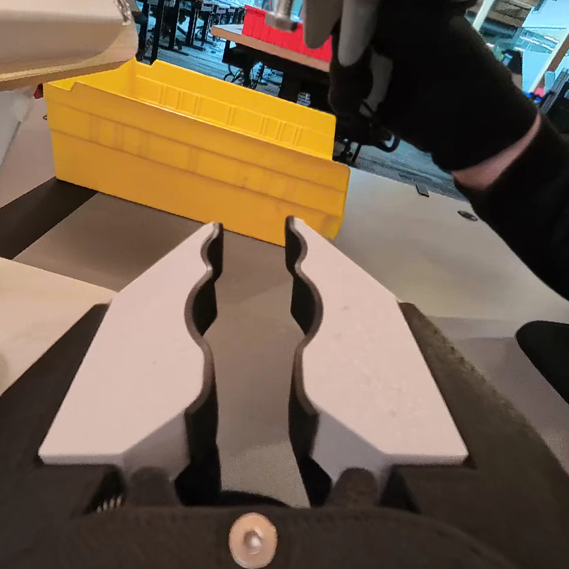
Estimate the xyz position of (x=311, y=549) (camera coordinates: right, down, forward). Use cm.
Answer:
(0.3, 3.2, 5.0)

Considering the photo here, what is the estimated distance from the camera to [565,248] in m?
0.37

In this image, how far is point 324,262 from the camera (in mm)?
109

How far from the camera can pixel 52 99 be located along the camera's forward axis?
32.0cm

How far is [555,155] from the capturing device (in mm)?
333

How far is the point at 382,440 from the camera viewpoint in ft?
0.22

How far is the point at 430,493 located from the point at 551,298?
549mm

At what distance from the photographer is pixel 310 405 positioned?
0.237ft

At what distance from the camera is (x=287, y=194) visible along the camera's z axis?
0.37 m

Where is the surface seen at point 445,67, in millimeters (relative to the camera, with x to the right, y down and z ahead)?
(108, -149, 272)

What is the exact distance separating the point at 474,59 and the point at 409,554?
0.31 m

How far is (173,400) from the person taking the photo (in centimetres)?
7.1

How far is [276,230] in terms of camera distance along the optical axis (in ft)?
1.29

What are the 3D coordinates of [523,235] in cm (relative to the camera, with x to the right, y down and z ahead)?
(21.2, -4.6, 37.3)

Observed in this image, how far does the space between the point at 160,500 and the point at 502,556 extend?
4.6cm
